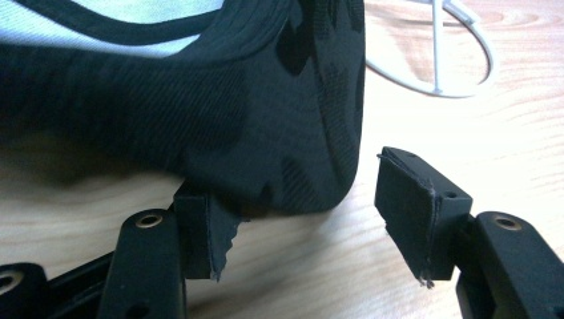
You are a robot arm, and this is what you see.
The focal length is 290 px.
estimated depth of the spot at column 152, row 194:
11.0 centimetres
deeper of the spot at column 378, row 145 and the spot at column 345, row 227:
the spot at column 378, row 145
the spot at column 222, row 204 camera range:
8.0 centimetres
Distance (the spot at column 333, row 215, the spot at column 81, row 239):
9.3 centimetres
